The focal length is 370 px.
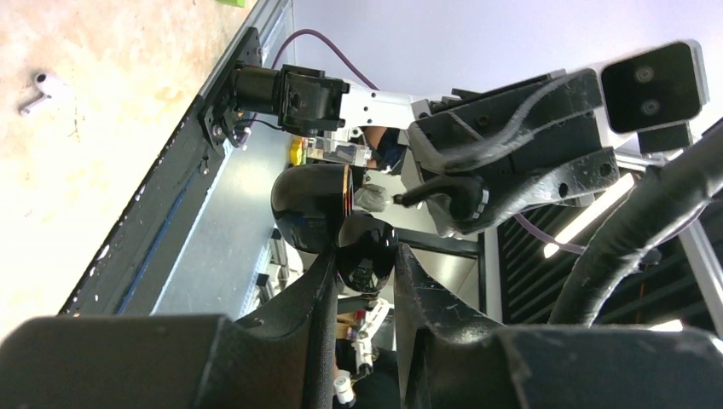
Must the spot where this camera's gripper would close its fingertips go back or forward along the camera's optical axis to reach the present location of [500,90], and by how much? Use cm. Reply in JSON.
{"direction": "forward", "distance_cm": 6.1}

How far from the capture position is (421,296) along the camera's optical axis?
0.306 feet

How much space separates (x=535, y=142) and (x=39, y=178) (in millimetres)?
309

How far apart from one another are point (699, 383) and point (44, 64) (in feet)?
1.040

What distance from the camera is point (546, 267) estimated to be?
3.801 m

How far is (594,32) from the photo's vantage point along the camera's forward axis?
0.692 meters

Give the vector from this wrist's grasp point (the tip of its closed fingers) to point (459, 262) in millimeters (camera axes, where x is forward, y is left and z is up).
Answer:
(4404, -1142, -690)

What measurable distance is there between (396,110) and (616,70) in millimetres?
334

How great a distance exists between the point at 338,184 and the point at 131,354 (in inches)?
3.97

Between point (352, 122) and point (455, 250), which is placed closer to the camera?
point (352, 122)

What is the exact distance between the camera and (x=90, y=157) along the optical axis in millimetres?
278

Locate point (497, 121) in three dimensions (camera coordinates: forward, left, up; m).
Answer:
(0.196, -0.069, 0.044)

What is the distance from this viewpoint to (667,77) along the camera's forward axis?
194 millimetres

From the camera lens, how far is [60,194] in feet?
0.841

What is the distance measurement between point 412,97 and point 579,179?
38.9 cm

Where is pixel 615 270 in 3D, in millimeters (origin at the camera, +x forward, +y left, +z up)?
(200, -136, -36)

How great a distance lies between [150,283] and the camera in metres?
0.385

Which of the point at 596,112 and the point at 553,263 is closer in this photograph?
the point at 596,112

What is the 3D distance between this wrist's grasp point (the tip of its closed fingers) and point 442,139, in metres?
0.079

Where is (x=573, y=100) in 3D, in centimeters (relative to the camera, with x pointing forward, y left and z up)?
(18.8, -10.6, 5.4)

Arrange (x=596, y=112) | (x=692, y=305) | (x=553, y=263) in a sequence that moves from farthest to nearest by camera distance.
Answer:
(x=553, y=263)
(x=692, y=305)
(x=596, y=112)

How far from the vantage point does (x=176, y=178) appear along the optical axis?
406 mm

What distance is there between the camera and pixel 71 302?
28.5cm

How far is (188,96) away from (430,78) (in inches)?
22.01

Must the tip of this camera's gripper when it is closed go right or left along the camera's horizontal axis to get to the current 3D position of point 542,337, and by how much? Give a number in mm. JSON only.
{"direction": "right", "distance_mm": 16}

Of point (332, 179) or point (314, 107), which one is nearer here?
point (332, 179)

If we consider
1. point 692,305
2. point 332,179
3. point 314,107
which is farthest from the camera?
point 692,305
